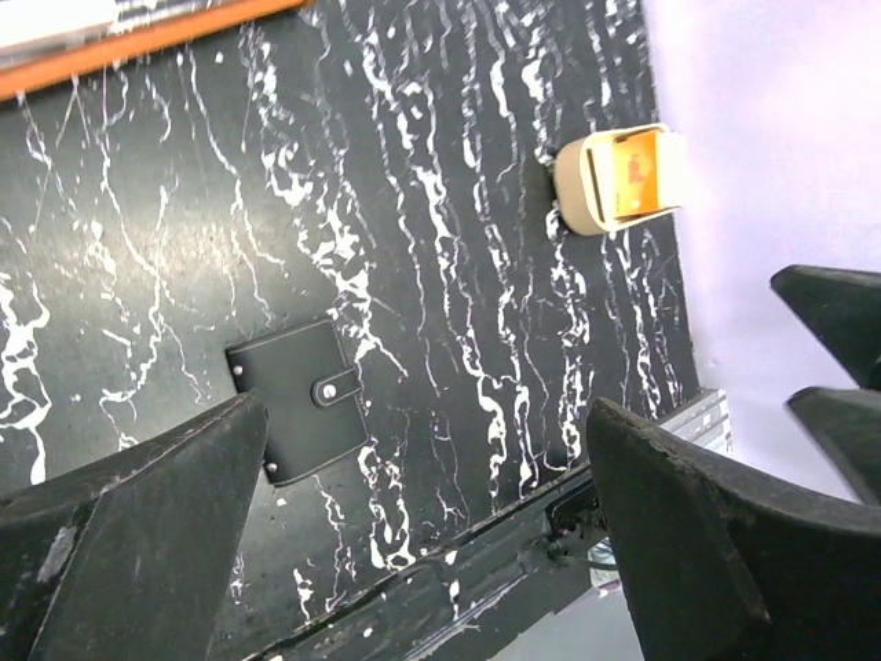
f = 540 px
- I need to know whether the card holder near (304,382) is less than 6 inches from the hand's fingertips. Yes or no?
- No
